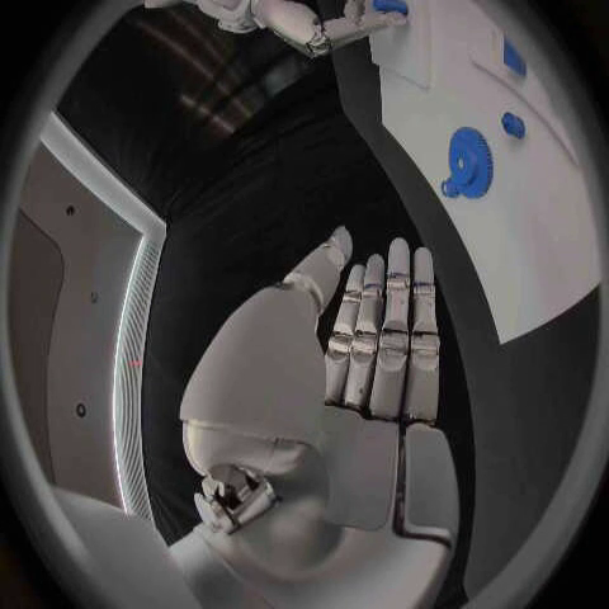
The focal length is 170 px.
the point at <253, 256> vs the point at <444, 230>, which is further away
The point at <253, 256>.

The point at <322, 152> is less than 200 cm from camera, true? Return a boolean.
True

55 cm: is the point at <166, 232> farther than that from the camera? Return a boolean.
True

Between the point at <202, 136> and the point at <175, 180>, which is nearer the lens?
The point at <202, 136>.

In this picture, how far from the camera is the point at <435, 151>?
About 15.6 cm.

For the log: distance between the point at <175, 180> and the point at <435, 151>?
About 166.8 cm.

